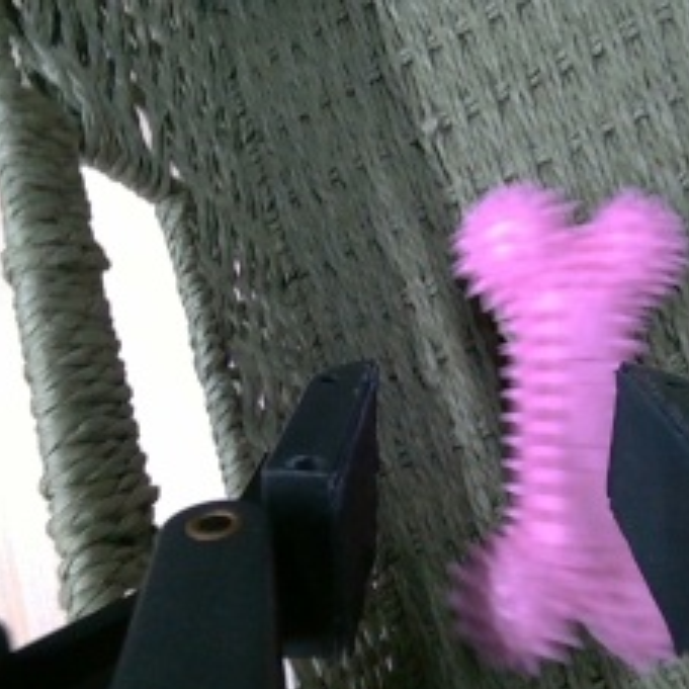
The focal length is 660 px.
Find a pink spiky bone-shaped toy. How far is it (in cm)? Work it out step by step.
Location: (566, 280)
Edges: (565, 654), (572, 226)
Size in the image = √((572 − 565)² + (654 − 226)²) = 428 px
True size ≈ 11.8 cm
Depth = focal length × true size / size in the image = 660 × 11.8 / 428 = 18.2 cm
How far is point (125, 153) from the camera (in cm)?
13.8
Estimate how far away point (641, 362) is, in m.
0.188
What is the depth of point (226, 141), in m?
0.206
